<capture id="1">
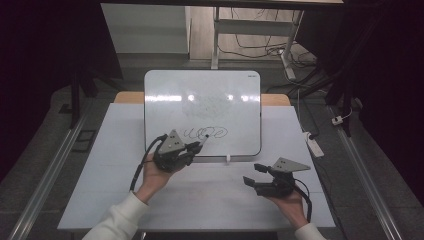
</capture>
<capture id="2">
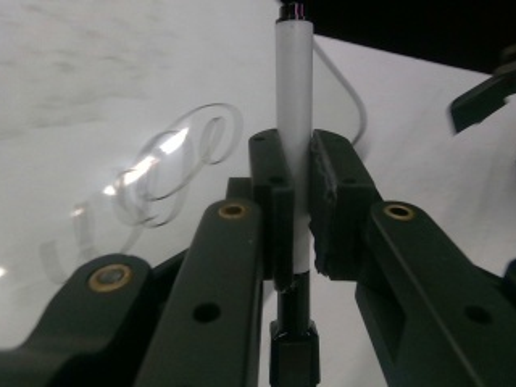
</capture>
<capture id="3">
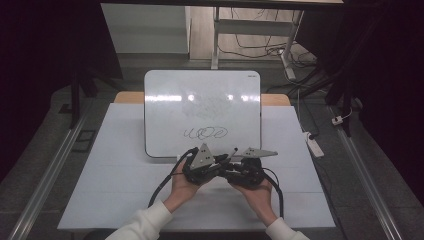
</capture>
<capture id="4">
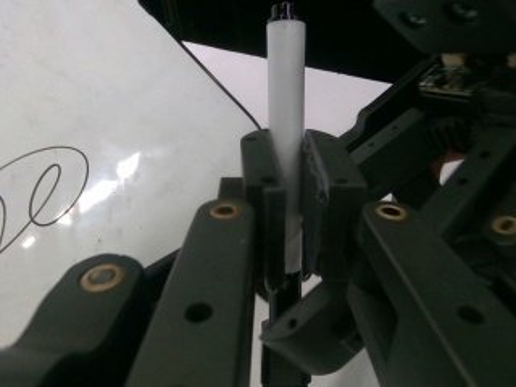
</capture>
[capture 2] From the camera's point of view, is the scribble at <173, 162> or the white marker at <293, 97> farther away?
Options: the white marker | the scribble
the scribble
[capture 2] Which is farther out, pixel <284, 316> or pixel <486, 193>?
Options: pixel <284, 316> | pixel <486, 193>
pixel <486, 193>
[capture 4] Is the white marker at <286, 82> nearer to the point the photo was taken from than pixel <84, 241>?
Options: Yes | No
Yes
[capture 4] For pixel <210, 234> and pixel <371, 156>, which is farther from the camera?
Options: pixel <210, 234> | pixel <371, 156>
pixel <371, 156>
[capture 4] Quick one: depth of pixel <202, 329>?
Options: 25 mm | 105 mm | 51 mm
51 mm
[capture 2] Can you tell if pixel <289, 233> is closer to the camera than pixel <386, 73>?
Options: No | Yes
Yes
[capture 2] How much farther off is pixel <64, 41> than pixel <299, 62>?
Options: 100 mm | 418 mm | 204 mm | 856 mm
100 mm
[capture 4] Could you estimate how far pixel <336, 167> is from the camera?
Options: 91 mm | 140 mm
91 mm
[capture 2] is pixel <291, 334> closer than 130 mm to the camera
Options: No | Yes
Yes
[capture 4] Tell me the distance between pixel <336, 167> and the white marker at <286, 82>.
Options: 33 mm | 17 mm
33 mm
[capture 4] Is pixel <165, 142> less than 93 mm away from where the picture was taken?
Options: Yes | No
No
